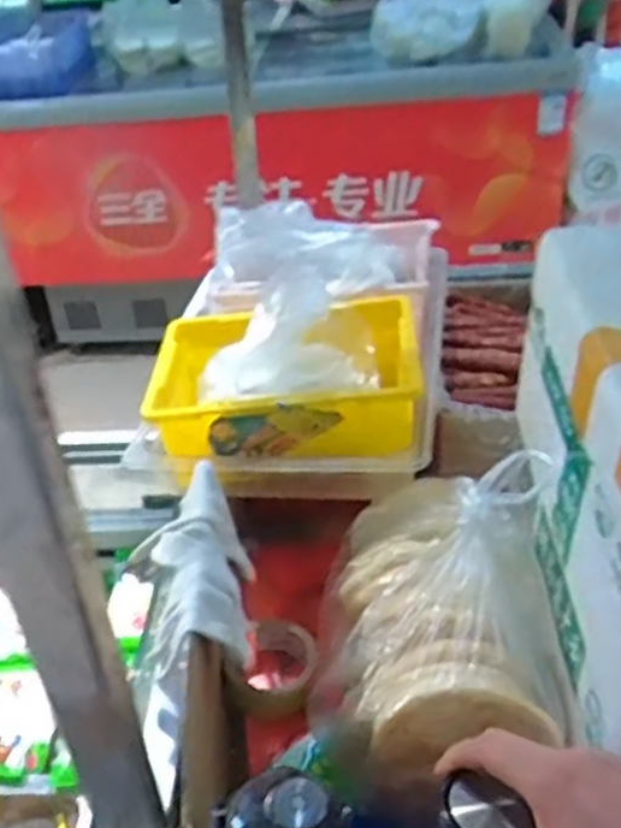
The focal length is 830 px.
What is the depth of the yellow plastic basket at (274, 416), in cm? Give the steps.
Edge pixels: (146, 387), (423, 381)
True size ≈ 31.6 cm
Apparent size = √((423 − 146)² + (387 − 381)²) = 277 px
Distance from the camera = focal length × true size / apparent size = 830 × 31.6 / 277 = 94.7 cm
